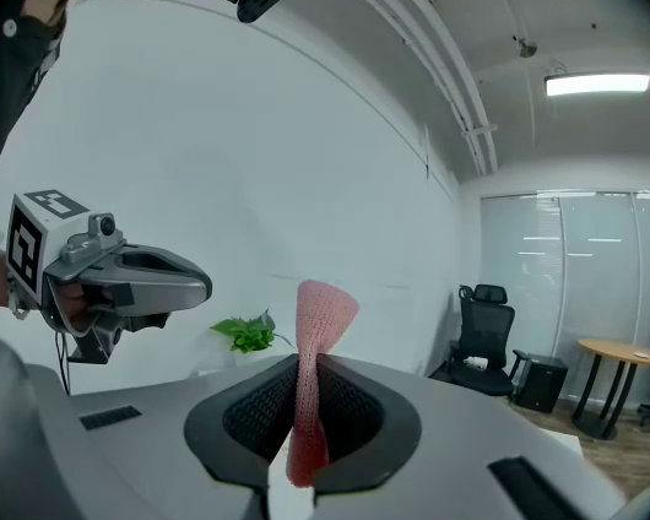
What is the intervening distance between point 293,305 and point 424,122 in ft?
7.297

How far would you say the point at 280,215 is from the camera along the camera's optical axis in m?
0.634

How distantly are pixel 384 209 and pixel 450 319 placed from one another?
6.794ft

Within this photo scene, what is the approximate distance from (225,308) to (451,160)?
3205 mm

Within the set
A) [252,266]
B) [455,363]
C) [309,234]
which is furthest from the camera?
[455,363]

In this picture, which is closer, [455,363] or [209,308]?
[209,308]

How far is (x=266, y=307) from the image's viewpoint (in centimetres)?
60.5

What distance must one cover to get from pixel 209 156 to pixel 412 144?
4.910ft

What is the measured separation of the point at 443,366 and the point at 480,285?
1.315 meters

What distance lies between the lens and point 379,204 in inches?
39.99

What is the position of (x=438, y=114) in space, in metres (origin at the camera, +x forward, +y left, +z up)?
(1.952, -1.567, 1.984)

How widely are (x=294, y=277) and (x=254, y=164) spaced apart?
1.396 feet

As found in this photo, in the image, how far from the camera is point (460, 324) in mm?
2258

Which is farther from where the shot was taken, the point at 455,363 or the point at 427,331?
the point at 427,331

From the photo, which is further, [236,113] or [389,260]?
[389,260]

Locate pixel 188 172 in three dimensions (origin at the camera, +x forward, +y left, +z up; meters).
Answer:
(0.436, 0.397, 0.260)

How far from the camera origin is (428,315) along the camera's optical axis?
1.583 m

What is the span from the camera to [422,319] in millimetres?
1486

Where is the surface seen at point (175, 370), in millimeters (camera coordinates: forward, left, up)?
(404, 441, -331)

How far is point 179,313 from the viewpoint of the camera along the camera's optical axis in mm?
429

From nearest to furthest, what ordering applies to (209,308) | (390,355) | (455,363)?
1. (209,308)
2. (390,355)
3. (455,363)

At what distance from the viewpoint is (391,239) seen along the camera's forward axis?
1104 mm

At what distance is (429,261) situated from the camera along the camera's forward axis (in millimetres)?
1531
